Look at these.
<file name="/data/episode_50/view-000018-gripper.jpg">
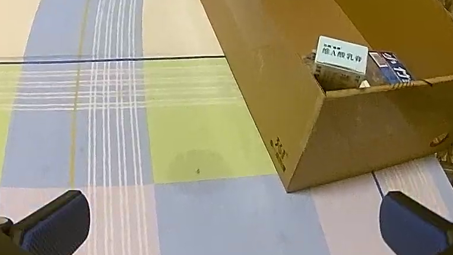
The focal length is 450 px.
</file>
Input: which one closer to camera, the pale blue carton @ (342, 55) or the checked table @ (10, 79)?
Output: pale blue carton
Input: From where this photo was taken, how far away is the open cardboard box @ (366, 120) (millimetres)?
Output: 362
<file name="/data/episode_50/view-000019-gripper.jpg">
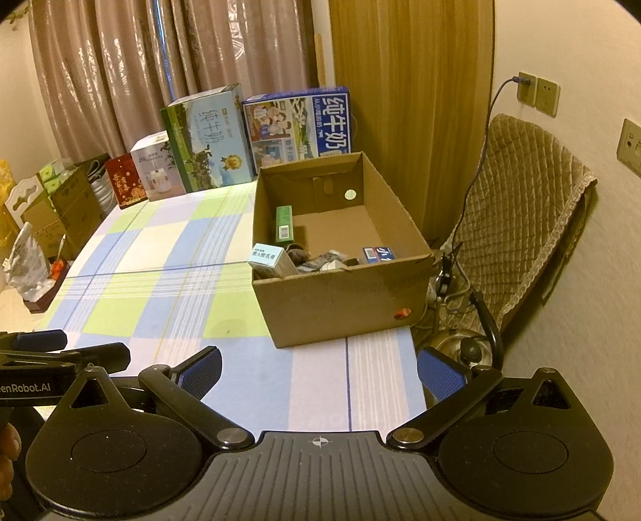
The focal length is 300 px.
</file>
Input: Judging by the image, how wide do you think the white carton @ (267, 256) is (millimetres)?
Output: 48
